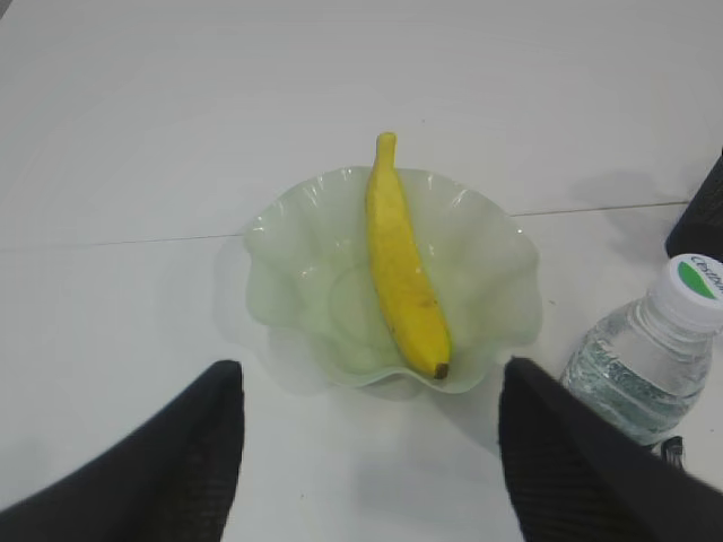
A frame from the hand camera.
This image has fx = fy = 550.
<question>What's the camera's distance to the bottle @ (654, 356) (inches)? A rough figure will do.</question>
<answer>Looks like 10 inches.</answer>
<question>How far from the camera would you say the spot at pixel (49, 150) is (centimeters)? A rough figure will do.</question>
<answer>I'd estimate 55 centimeters.</answer>
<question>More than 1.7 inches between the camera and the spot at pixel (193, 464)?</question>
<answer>Yep</answer>
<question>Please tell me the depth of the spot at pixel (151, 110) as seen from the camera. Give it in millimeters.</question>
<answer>611 millimeters, roughly.</answer>
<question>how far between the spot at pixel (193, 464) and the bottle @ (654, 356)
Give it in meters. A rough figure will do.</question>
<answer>Straight line: 0.23 meters.</answer>
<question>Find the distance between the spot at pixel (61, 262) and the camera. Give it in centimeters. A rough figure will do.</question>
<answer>Roughly 45 centimeters.</answer>
